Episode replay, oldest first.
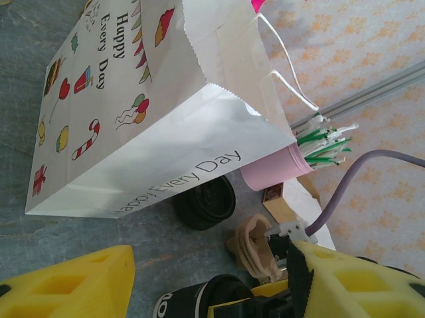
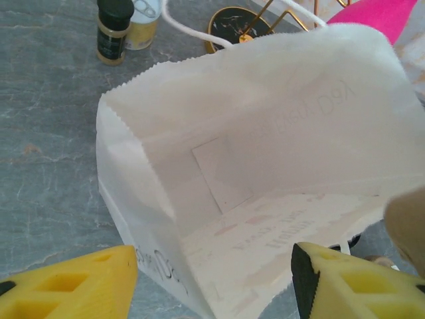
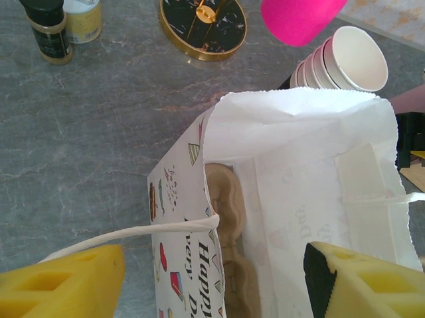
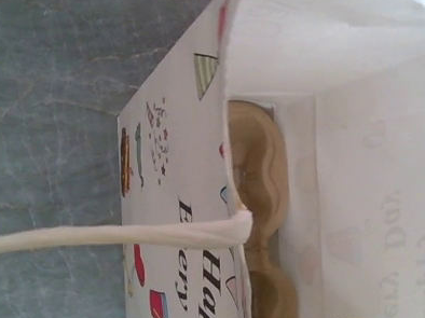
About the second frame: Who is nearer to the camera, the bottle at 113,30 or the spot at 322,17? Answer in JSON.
{"result": "bottle at 113,30"}
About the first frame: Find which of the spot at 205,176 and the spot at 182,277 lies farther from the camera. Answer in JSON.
{"result": "spot at 182,277"}
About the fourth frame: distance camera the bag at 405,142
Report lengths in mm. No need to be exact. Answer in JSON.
{"result_mm": 200}
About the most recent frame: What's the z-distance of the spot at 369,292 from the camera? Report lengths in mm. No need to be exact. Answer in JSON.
{"result_mm": 225}
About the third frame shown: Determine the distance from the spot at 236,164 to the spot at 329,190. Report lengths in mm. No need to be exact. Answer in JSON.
{"result_mm": 146}
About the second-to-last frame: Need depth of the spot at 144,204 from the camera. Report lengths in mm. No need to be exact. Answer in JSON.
{"result_mm": 356}
